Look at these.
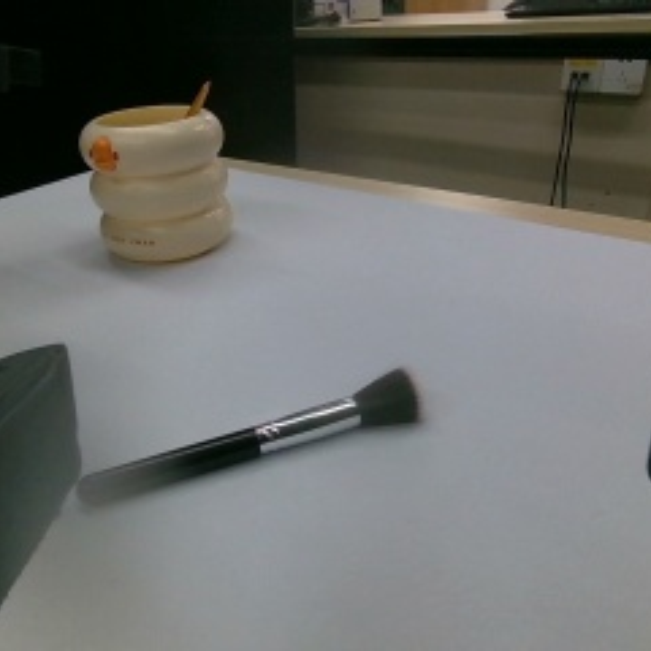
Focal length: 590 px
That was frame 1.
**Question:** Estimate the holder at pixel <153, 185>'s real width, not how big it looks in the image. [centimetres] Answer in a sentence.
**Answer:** I'd say 9.5 centimeters.

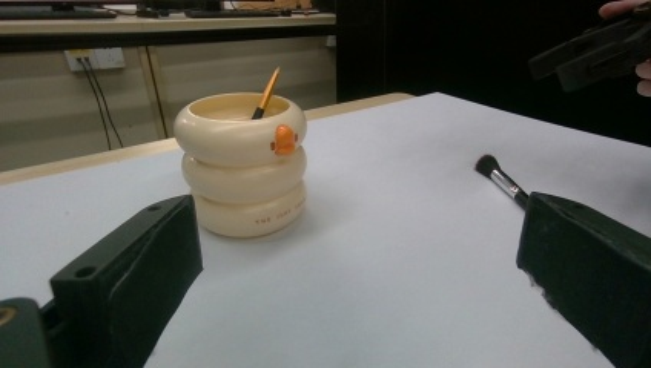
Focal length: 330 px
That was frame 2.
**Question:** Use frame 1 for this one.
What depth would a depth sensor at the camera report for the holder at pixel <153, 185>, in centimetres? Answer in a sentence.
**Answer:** The holder at pixel <153, 185> sits about 40.4 centimeters away.

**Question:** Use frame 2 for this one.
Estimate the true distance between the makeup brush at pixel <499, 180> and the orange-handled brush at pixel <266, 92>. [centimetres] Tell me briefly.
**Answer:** Somewhere around 26.0 centimeters.

